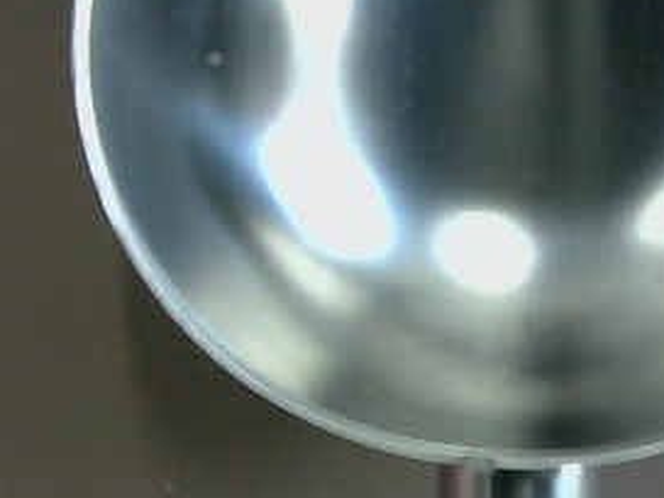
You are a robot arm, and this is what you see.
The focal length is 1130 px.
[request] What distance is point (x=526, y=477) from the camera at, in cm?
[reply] 11.6 cm from the camera.
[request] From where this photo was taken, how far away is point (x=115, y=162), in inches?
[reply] I'd say 4.7 in.
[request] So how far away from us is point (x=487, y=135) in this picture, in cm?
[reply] 14.1 cm.
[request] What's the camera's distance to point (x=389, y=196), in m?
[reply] Close to 0.138 m.
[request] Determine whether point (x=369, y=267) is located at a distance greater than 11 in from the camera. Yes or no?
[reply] No.
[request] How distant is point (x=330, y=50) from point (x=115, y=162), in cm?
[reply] About 3.4 cm.
